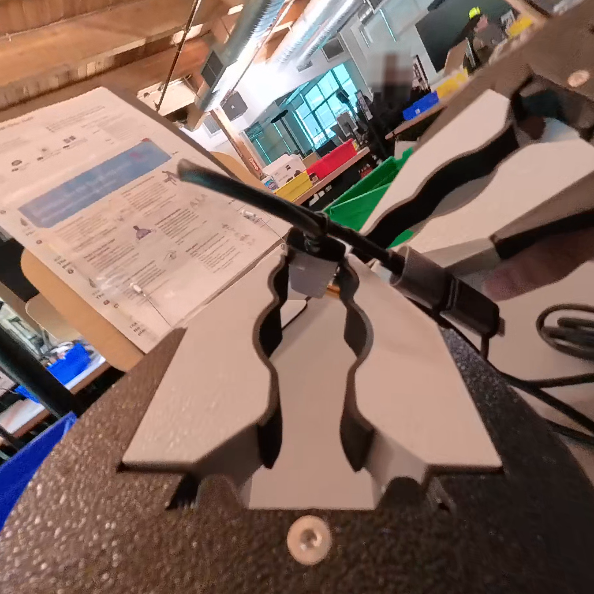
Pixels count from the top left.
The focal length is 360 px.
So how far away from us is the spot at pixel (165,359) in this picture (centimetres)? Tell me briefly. I'd estimate 8.7 centimetres.
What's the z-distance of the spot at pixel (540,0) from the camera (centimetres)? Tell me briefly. It's about 89.1 centimetres away.
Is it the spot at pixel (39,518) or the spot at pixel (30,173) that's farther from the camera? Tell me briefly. The spot at pixel (30,173) is more distant.
